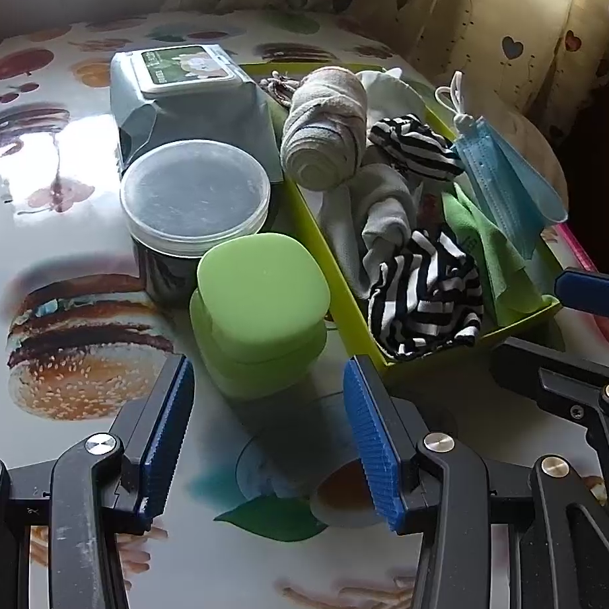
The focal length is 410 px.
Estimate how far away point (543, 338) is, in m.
0.216
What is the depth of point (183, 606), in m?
0.119
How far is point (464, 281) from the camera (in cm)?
18.2
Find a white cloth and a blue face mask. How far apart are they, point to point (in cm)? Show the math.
White cloth: pixel (324, 133), depth ≈ 20.0 cm
Blue face mask: pixel (515, 196), depth ≈ 20.1 cm
Difference in the image plane ≈ 11.8 cm
Depth difference = 20.1 - 20.0 = 0.1 cm
Total distance = √(difference in the image plane² + depth difference²) = √(11.8² + 0.1²) = 11.8 cm
